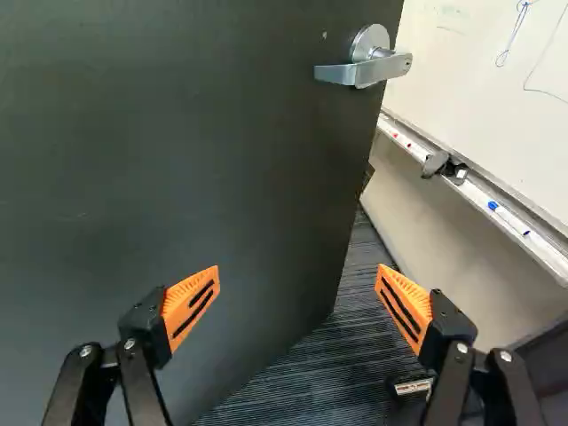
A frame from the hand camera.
Does the surface at (224, 319) lie farther from the camera than the door at pixel (204, 169)? Reply YES or NO. -> YES
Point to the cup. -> I don't see the cup anywhere in the frame.
